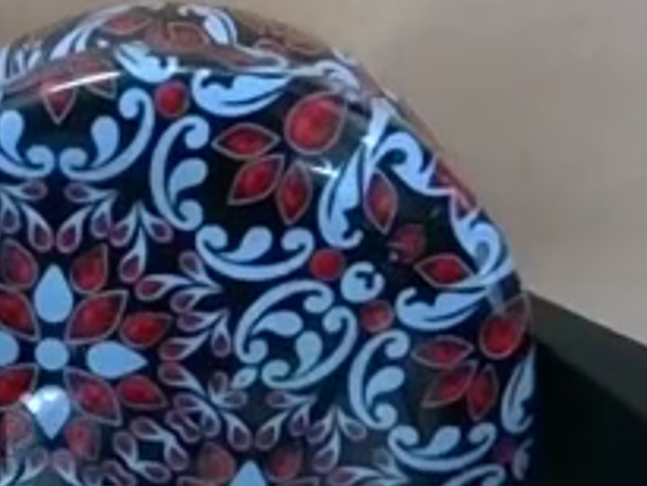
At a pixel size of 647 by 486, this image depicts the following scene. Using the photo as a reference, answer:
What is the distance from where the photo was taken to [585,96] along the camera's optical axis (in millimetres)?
119

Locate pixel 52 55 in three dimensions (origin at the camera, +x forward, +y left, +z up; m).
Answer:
(0.079, 0.022, 0.015)

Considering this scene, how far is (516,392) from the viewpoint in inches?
3.54

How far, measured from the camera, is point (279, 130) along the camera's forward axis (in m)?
0.079

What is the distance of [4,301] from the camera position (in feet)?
0.261

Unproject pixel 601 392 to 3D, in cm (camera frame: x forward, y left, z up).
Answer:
(8.8, -2.1, -1.1)

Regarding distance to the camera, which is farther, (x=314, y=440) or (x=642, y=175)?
(x=642, y=175)

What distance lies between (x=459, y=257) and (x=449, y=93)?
3.7 centimetres

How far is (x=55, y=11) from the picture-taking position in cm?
10.8

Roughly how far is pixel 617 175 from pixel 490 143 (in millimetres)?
14

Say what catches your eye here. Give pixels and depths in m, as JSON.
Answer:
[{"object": "red-patterned round holder", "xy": [175, 345], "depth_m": 0.083}]

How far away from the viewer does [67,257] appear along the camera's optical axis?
79 mm

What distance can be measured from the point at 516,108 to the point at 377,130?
42 millimetres

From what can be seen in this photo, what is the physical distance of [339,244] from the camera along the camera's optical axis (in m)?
0.083

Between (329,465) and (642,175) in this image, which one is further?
(642,175)

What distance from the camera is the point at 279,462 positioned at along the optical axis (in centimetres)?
8.8
